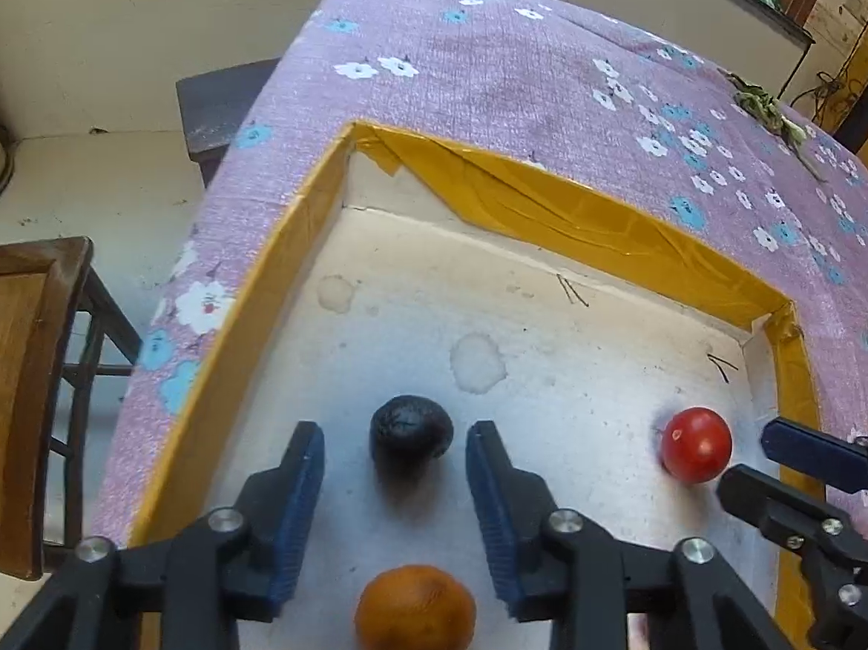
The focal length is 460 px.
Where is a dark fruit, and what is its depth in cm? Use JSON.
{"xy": [409, 428], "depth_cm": 12.6}
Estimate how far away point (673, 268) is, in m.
0.175
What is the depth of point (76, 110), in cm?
118.2
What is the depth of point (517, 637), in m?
0.114
